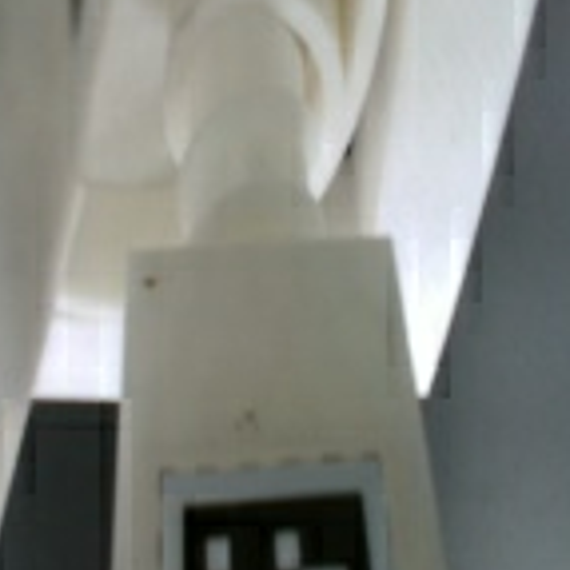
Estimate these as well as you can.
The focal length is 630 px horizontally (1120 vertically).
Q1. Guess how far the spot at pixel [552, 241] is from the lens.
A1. around 179mm

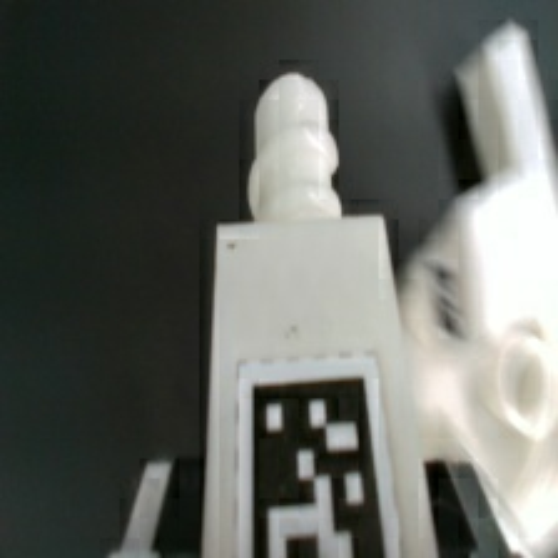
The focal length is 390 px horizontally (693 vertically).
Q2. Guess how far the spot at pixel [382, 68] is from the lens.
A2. around 254mm

